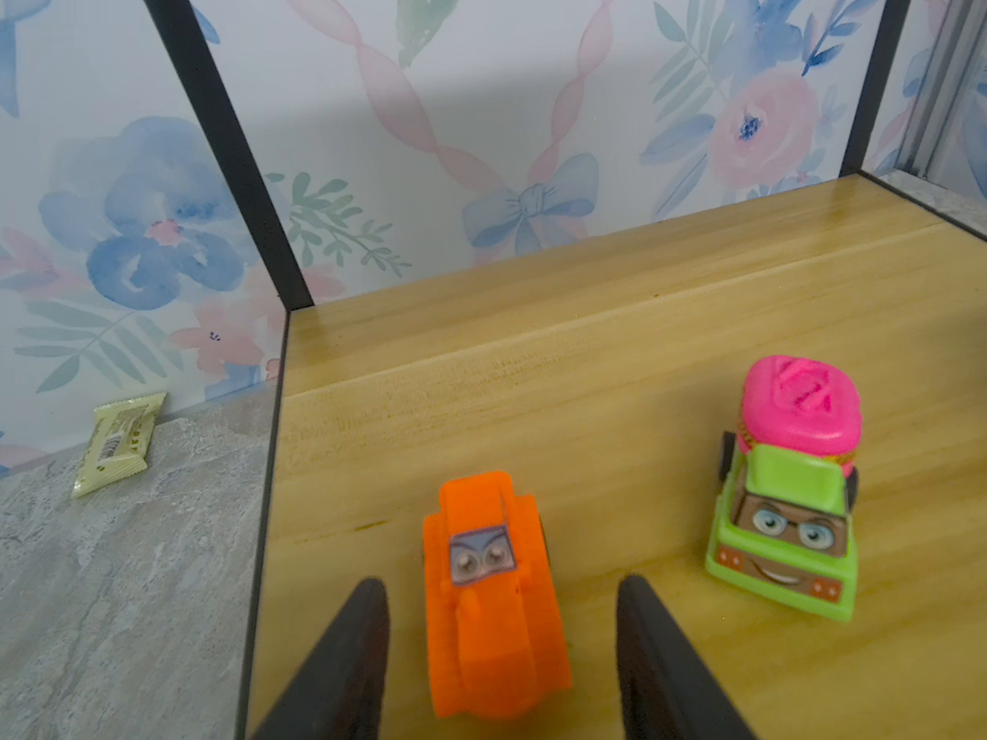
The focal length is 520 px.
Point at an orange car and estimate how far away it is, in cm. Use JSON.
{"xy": [500, 659], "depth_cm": 10.2}
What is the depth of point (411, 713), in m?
0.115
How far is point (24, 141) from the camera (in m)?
0.341
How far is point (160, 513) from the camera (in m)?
0.373
